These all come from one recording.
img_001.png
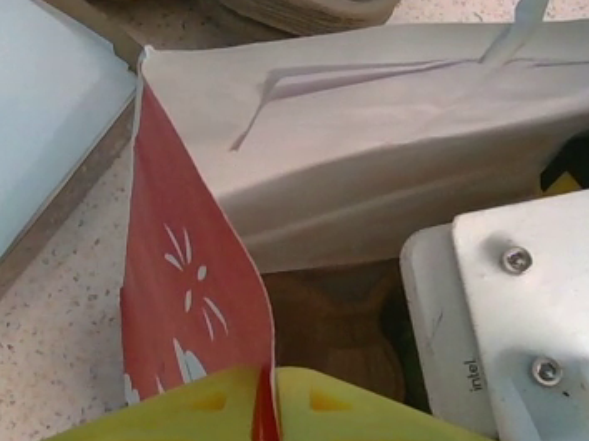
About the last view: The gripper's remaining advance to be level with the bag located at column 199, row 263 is 2.2 cm.
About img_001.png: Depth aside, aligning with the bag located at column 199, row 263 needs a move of 1.2 cm left and 0.8 cm up.
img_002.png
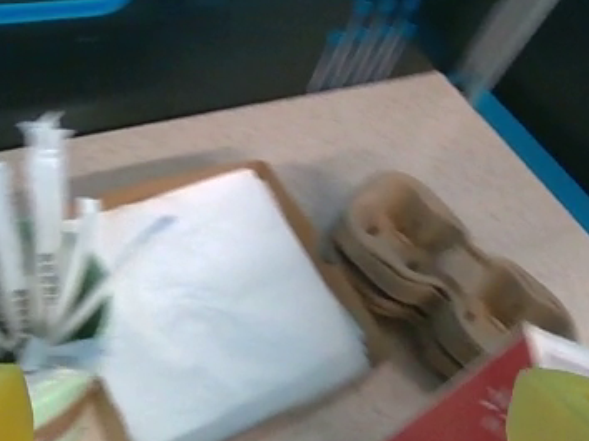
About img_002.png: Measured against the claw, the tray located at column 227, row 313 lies left.
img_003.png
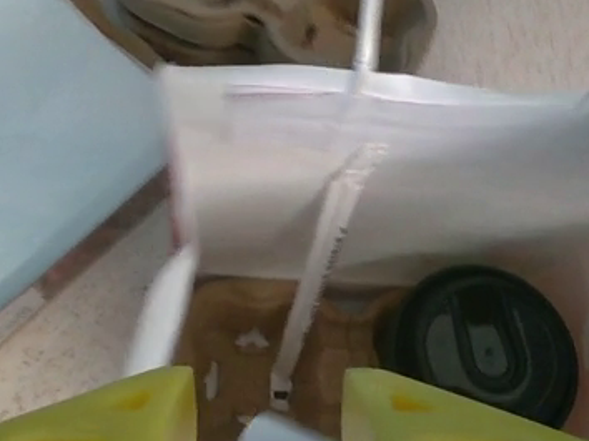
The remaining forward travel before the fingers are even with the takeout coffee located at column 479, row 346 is 16.3 cm.
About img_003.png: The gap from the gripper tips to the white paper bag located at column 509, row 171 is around 18.4 cm.
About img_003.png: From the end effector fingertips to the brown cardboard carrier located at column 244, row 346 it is 32.5 cm.
